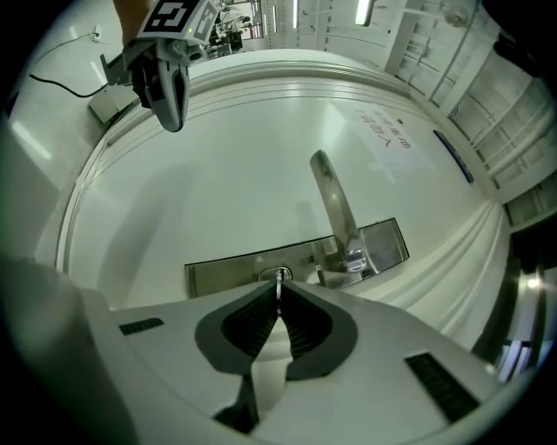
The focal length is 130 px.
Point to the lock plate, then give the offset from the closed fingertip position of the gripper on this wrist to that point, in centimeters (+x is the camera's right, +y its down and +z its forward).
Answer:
(228, 268), offset (-6.0, 1.2, 5.2)

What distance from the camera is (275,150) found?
0.239 meters

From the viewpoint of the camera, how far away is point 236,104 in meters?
0.322

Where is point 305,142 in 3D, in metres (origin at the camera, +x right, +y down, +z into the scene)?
(0.051, -0.159, 0.247)

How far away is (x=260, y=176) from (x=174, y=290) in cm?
23.1

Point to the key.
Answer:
(278,279)

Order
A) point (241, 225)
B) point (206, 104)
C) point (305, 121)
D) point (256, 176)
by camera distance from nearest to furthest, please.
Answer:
point (241, 225) → point (256, 176) → point (305, 121) → point (206, 104)

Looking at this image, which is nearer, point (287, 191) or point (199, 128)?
point (287, 191)

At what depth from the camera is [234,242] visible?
17.8 centimetres

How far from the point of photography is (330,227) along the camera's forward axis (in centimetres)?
18.4

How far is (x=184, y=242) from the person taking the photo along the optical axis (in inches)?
7.03

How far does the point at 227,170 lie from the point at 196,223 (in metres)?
0.109

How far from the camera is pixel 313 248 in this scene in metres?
0.168

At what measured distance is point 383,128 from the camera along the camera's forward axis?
280 mm

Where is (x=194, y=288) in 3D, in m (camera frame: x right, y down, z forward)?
(-0.117, 0.095, 0.150)

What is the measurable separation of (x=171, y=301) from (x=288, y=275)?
18.2 centimetres

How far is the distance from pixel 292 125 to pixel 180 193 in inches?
11.08

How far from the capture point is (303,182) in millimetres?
211

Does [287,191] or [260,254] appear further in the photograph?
[287,191]
